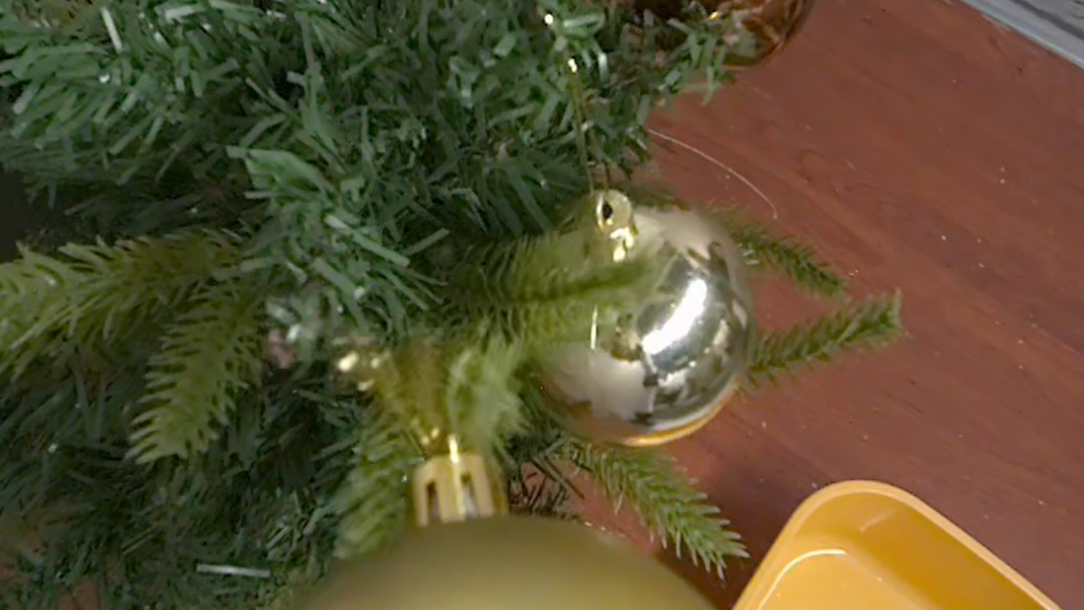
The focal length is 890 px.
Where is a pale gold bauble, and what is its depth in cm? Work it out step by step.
Pixel: (639, 381)
Opposite edges: (620, 442), (689, 210)
Size in the image = sqrt((689 - 620)^2 + (442 - 210)^2) = 242 px
Physical size: about 5.0 cm
Depth = focal length * physical size / size in the image = 890 * 5.0 / 242 = 18.4 cm
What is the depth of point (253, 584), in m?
0.24
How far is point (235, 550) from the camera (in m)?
0.23
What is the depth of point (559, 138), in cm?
20.1
